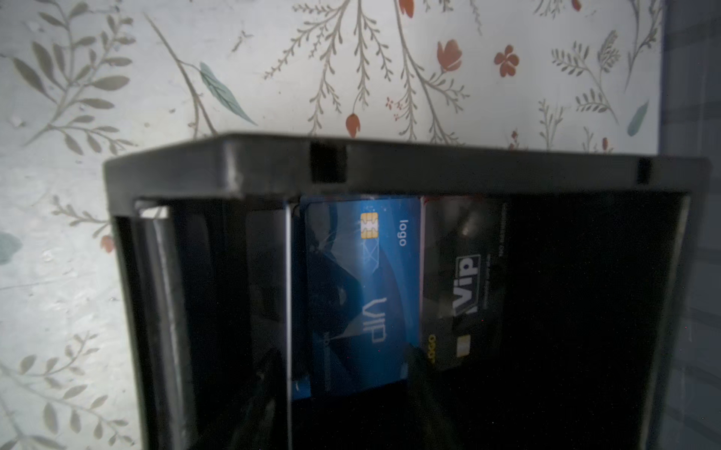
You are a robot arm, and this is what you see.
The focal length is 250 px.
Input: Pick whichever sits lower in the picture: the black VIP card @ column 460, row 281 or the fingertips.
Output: The fingertips
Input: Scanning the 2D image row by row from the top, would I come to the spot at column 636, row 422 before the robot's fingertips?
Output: No
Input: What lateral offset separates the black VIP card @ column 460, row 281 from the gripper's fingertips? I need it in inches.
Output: Right: 2.2 in
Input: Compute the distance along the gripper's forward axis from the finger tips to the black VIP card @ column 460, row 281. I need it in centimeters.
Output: 4.0 cm
